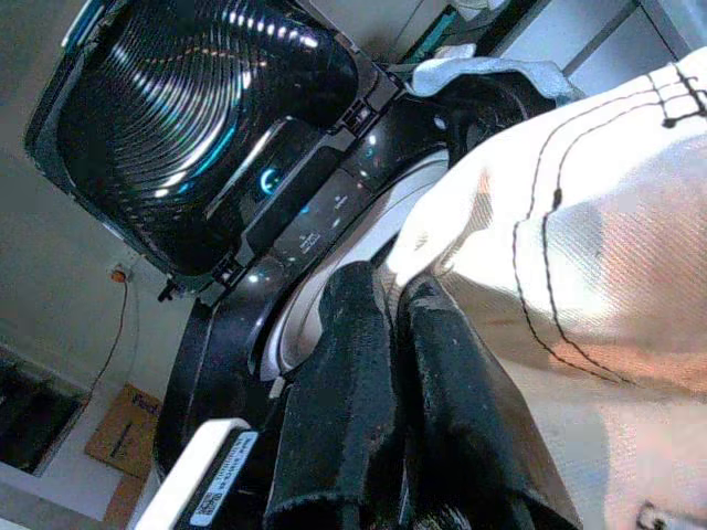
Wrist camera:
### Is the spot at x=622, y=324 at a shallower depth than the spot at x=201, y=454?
Yes.

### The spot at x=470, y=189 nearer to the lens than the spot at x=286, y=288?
Yes.

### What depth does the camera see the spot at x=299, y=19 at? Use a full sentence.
The spot at x=299, y=19 has a depth from the camera of 618 mm.

